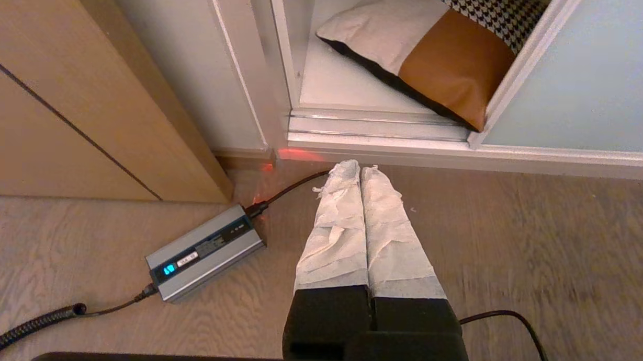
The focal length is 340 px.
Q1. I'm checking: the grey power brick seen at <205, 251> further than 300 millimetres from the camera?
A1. Yes

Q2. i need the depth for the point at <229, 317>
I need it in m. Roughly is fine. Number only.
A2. 0.66

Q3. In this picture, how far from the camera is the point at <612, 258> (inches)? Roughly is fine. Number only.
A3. 27

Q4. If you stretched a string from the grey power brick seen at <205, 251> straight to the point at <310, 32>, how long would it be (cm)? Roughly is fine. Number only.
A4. 60

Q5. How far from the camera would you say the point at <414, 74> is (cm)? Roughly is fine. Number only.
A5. 67

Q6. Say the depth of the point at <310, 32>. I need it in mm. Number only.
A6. 890

